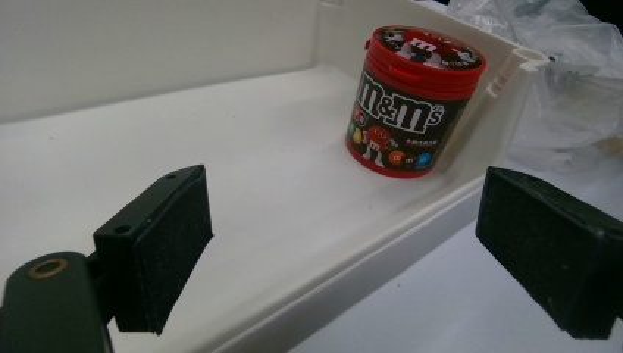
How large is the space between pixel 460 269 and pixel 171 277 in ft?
0.480

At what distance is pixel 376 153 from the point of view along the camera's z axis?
203 mm

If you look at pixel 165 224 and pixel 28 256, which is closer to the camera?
pixel 165 224

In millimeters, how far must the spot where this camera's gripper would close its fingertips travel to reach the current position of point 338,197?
77

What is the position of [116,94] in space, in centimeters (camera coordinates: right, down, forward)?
(-13.7, -5.7, 22.2)

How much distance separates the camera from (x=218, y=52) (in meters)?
0.250

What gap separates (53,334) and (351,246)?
0.443ft

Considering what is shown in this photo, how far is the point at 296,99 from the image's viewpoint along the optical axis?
26.2 centimetres

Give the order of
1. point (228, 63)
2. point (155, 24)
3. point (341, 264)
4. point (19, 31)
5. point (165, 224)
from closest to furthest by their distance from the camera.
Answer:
point (165, 224) → point (341, 264) → point (19, 31) → point (155, 24) → point (228, 63)

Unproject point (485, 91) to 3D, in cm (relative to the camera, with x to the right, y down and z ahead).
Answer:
(10.7, -5.2, 19.5)

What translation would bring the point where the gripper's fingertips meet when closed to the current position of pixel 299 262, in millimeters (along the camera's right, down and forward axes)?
(-16, 34, 42)

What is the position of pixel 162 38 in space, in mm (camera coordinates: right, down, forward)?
(-105, -97, 222)

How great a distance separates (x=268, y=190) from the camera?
18.7 centimetres

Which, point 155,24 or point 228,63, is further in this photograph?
point 228,63

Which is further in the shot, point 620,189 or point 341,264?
point 620,189

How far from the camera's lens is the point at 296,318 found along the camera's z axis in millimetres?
125

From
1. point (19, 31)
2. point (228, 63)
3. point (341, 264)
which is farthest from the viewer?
point (228, 63)

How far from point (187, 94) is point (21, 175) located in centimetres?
11.5

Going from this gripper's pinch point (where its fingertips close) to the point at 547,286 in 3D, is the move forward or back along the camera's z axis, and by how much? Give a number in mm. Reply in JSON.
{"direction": "back", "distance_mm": 38}

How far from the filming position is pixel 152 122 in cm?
21.6

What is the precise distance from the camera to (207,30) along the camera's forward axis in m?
0.237

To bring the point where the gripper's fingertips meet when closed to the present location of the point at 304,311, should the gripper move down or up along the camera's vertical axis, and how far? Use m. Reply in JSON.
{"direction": "down", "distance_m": 0.046}

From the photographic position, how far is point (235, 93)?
0.256 metres

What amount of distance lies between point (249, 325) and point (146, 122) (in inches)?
6.47

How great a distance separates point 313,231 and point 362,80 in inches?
3.78

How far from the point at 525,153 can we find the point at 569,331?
7.76 inches

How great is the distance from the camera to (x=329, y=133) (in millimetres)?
234
